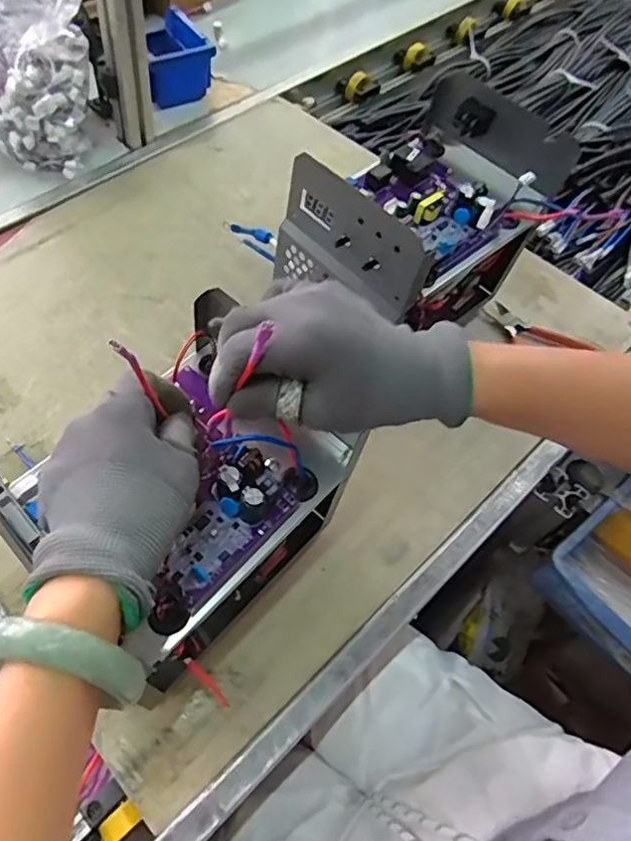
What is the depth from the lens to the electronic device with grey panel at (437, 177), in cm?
55.6
